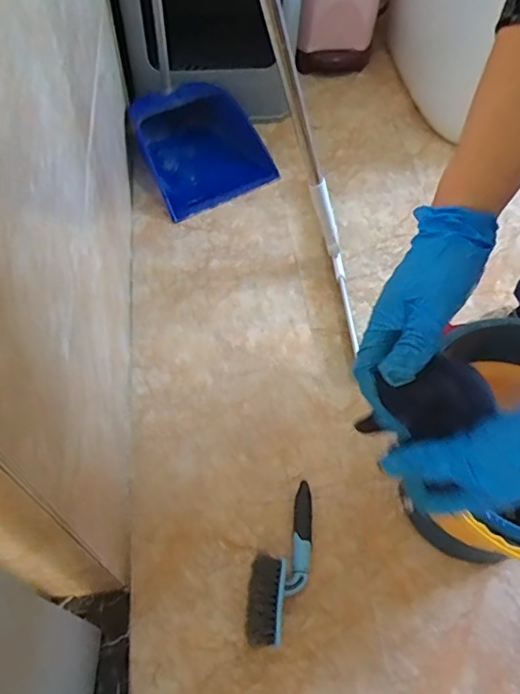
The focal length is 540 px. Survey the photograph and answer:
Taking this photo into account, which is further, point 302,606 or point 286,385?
point 286,385

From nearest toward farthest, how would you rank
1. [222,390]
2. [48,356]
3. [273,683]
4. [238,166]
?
[48,356] < [273,683] < [222,390] < [238,166]

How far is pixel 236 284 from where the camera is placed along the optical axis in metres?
0.934

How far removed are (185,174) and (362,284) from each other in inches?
16.40

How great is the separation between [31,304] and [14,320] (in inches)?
1.54

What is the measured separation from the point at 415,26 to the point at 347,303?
0.769 m

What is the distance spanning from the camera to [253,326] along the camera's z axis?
891 millimetres

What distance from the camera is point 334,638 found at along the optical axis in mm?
646

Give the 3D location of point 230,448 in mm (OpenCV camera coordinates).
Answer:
(-43, 145, 770)

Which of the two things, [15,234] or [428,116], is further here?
[428,116]

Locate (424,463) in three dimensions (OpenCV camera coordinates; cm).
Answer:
(10.6, 7.5, 34.6)

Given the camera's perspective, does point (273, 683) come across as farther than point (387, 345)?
Yes

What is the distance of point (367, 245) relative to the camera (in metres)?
1.008

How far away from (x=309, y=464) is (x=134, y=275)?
0.443 metres

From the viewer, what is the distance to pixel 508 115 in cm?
33.4

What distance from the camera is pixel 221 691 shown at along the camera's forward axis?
615 millimetres

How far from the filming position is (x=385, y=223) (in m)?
1.040

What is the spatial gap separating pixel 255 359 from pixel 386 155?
1.882 ft

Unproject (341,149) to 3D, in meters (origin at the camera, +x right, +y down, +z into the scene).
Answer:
(0.172, -0.418, 1.134)

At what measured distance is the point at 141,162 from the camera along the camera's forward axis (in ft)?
3.461

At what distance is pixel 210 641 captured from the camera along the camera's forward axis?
0.641 meters

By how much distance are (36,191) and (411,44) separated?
114.2 centimetres

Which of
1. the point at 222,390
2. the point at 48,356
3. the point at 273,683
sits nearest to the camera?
the point at 48,356
